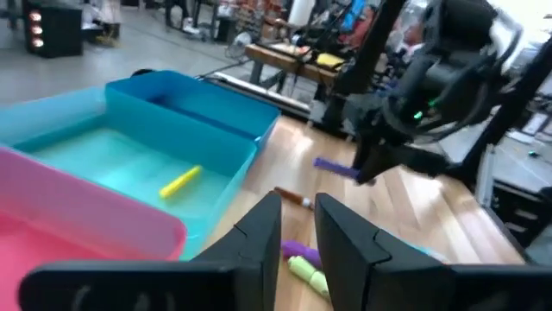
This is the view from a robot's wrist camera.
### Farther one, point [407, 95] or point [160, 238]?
point [407, 95]

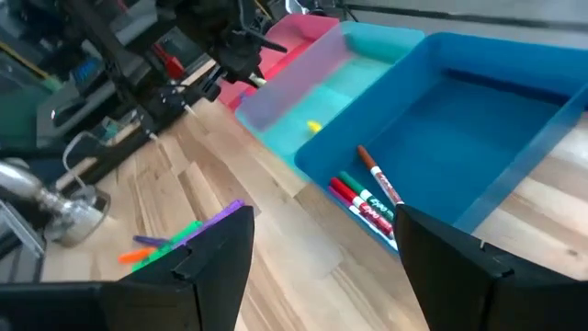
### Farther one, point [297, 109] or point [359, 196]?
point [297, 109]

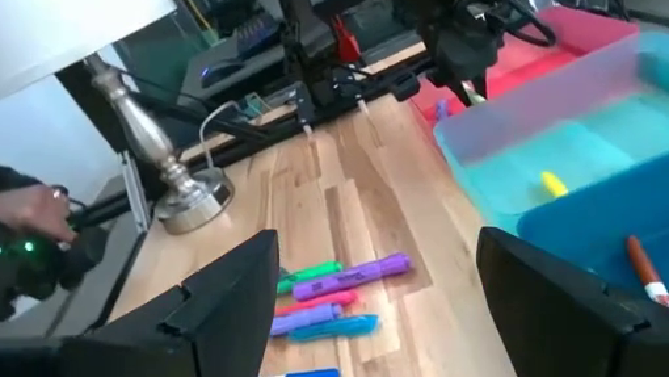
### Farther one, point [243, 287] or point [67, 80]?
point [67, 80]

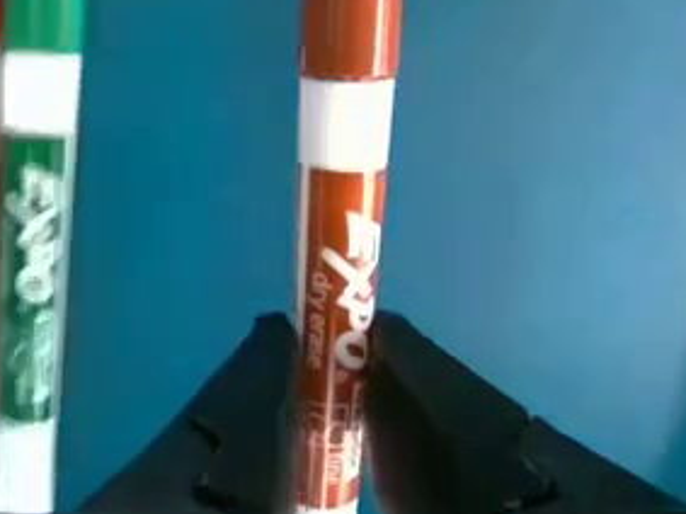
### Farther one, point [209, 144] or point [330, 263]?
point [209, 144]

